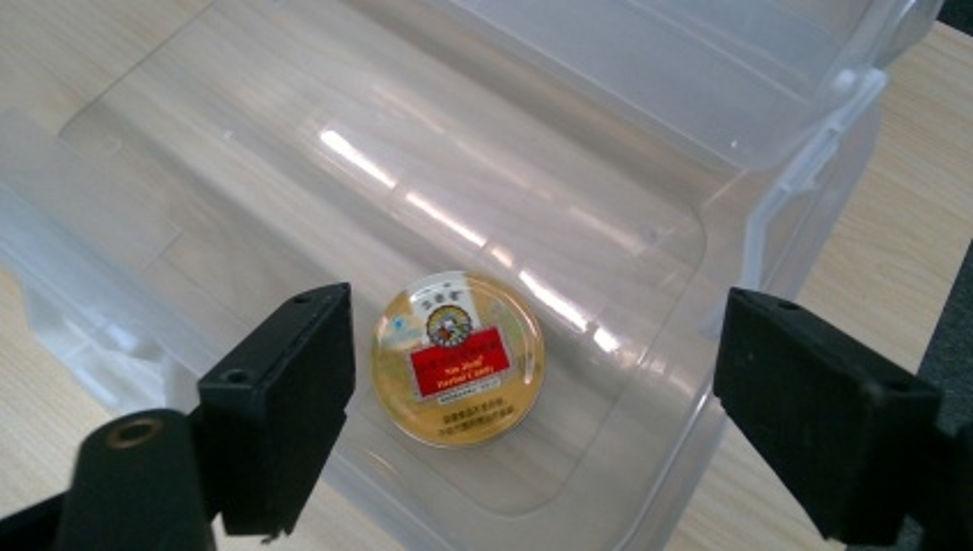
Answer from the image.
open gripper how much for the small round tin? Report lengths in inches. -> 2.7
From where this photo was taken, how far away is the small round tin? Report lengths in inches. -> 7.8
